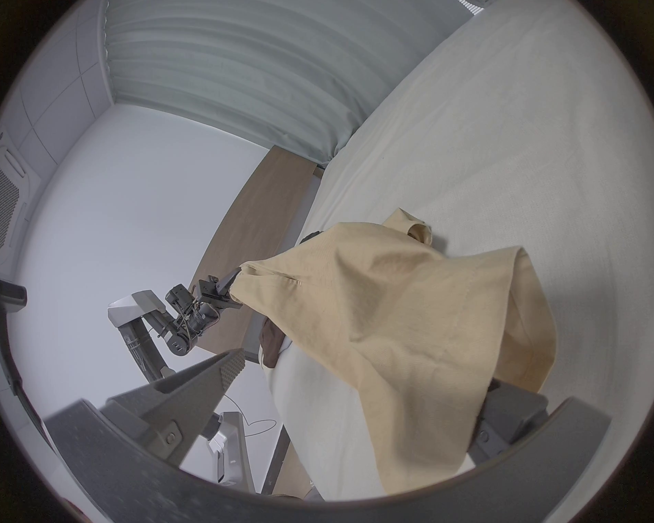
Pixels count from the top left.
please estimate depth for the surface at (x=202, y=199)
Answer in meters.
It's about 1.014 meters away.
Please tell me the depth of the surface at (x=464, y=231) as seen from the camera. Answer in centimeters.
Roughly 16.7 centimeters.
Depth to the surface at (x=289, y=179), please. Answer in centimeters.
122.2 centimeters.
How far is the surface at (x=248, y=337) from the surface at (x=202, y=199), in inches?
approx 37.3 inches
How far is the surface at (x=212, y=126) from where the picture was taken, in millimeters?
1122 millimeters.
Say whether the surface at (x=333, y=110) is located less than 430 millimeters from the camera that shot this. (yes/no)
No.
